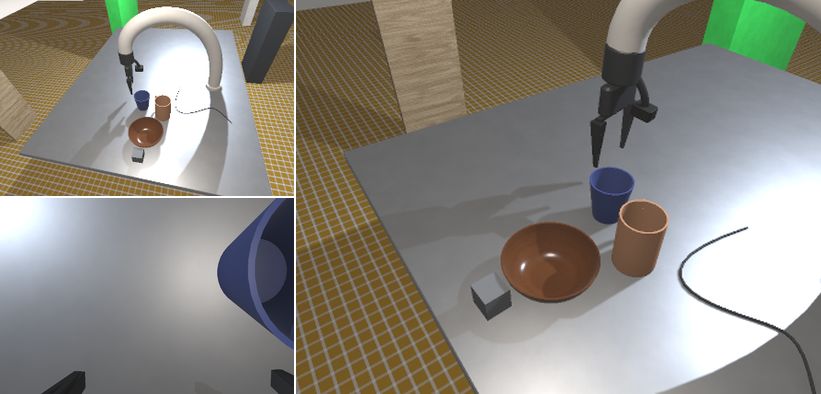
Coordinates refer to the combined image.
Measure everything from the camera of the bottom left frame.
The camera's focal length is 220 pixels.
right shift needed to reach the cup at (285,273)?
yes
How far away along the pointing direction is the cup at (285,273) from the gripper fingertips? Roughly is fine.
8 cm
